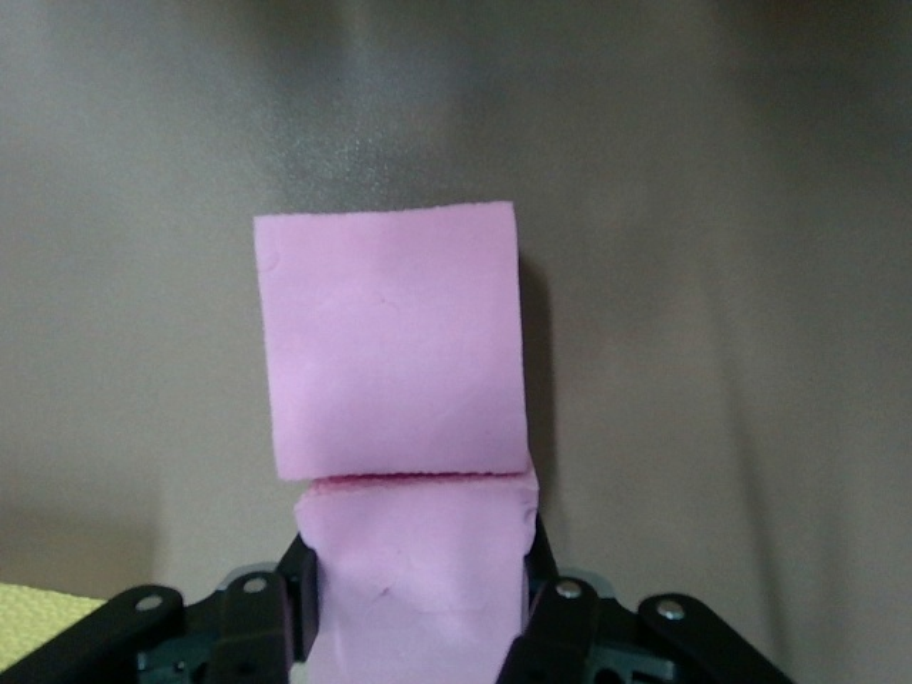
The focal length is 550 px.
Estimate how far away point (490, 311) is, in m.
0.125
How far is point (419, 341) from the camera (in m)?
0.125
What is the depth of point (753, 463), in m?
0.187
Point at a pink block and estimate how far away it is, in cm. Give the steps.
Pixel: (391, 309)
Edges: (384, 213), (399, 472)
Apparent size = √((399 − 384)² + (472 − 213)²) = 259 px
Real size ≈ 5.9 cm
Distance = focal length × real size ÷ apparent size = 550 × 5.9 ÷ 259 = 12.5 cm
